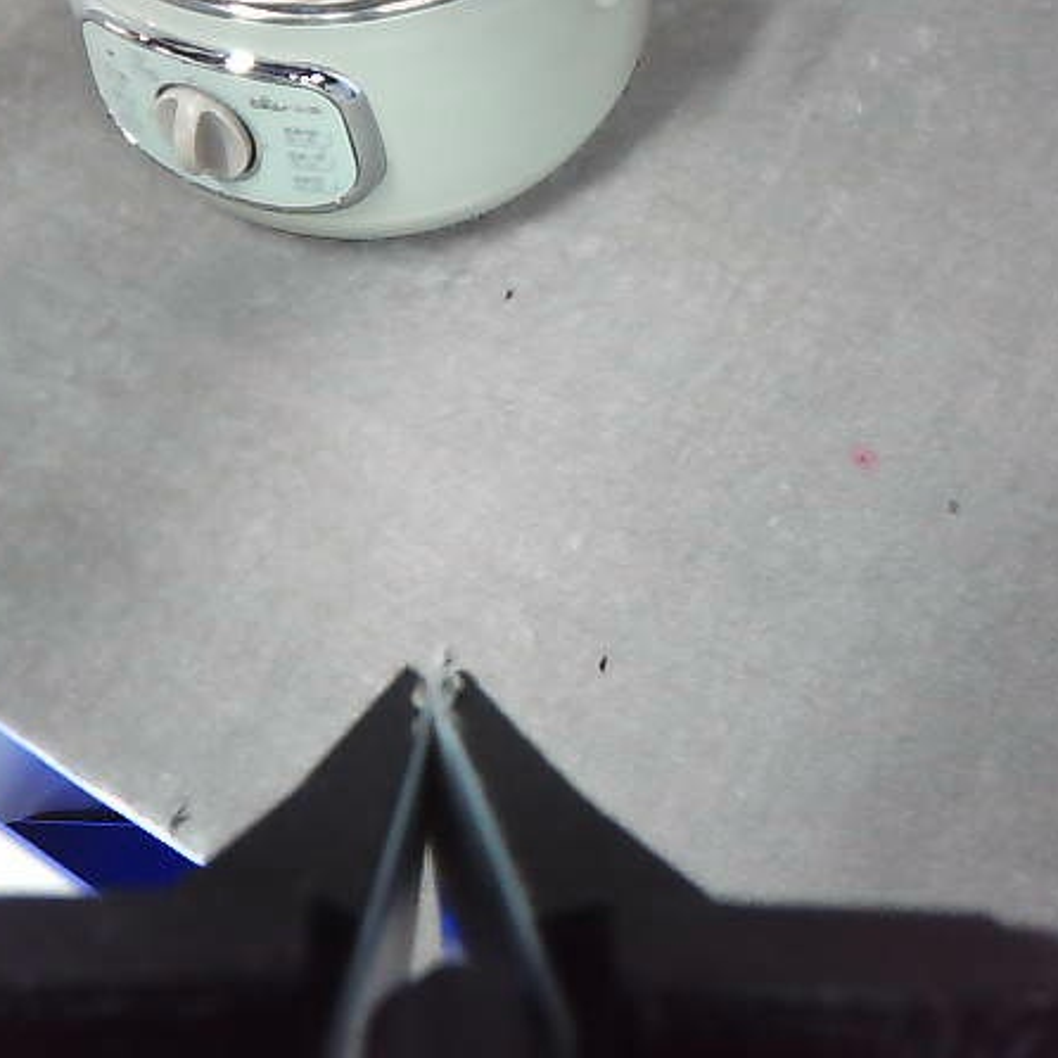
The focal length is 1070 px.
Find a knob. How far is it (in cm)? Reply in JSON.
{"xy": [205, 131], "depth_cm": 38.8}
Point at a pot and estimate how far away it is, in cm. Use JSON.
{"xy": [402, 107], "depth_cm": 38.2}
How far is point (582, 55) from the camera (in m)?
0.41
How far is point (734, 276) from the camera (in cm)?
45.4
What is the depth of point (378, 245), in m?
0.47
